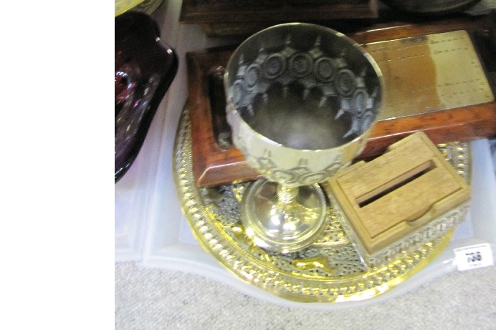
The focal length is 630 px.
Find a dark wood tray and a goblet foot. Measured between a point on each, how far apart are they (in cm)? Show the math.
Dark wood tray: pixel (385, 130), depth ≈ 54.6 cm
Goblet foot: pixel (283, 215), depth ≈ 53.7 cm
Difference across the image ≈ 11.4 cm
Depth difference = 54.6 - 53.7 = 0.9 cm
Straight-line distance = √(difference across the image² + depth difference²) = √(11.4² + 0.9²) = 11.4 cm
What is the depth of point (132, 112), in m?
0.56
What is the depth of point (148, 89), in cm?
57.7
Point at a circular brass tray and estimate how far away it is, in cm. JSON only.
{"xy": [303, 265], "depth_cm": 52.3}
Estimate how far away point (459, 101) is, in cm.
56.5
